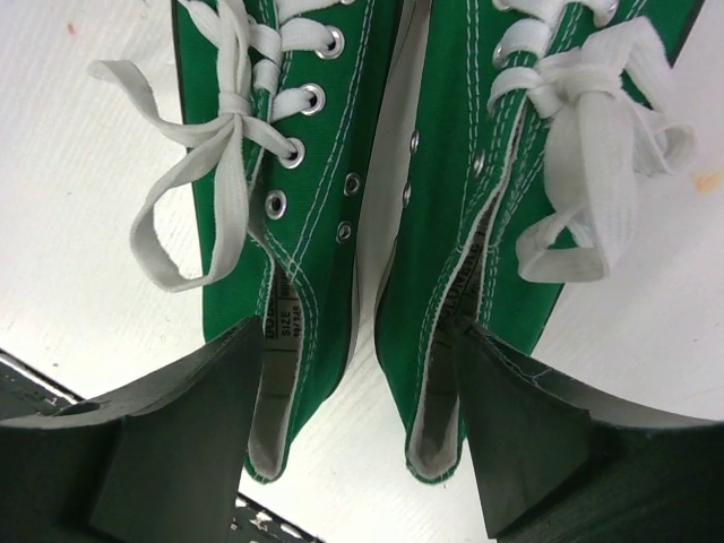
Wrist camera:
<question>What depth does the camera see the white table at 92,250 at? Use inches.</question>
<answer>8.3 in.</answer>
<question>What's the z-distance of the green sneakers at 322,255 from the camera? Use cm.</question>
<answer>14.9 cm.</answer>
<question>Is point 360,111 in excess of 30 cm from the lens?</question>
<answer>No.</answer>
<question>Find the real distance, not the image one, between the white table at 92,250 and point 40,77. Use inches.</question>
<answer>3.1 in.</answer>
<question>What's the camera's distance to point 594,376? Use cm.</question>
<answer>21.3 cm.</answer>
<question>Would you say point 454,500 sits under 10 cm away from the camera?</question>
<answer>No.</answer>
